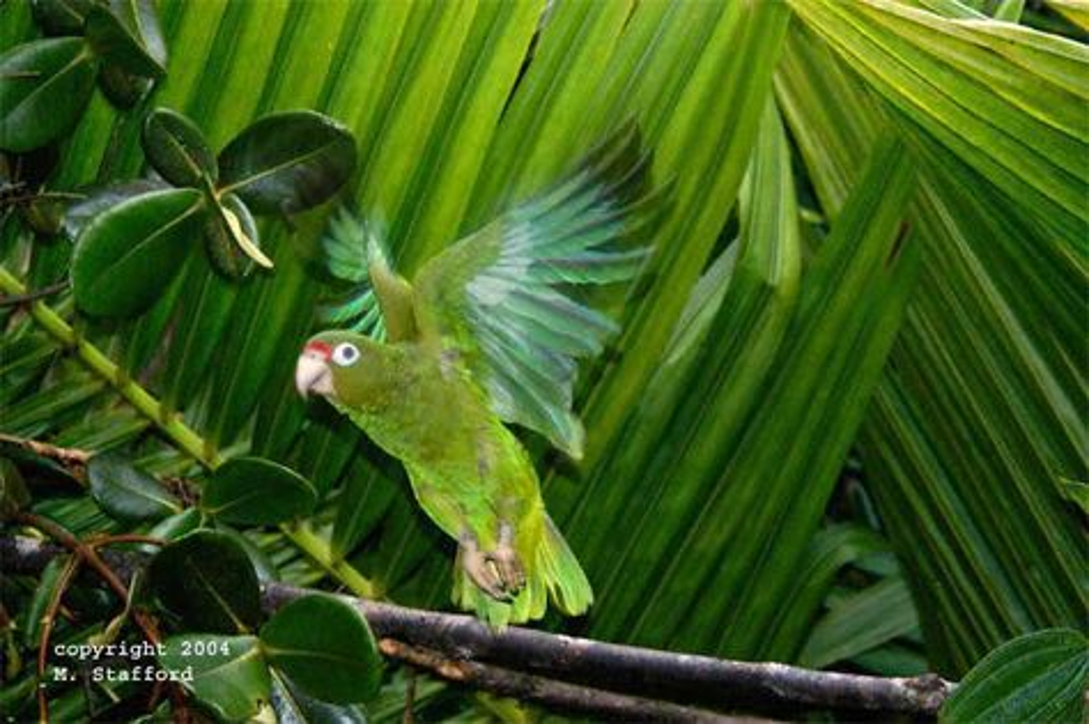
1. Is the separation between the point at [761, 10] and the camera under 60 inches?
no
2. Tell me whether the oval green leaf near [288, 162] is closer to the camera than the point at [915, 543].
yes
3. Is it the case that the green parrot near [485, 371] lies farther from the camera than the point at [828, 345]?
no
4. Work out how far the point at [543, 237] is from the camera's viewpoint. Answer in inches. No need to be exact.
70 inches
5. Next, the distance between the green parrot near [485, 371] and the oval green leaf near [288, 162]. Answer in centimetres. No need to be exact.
28 centimetres
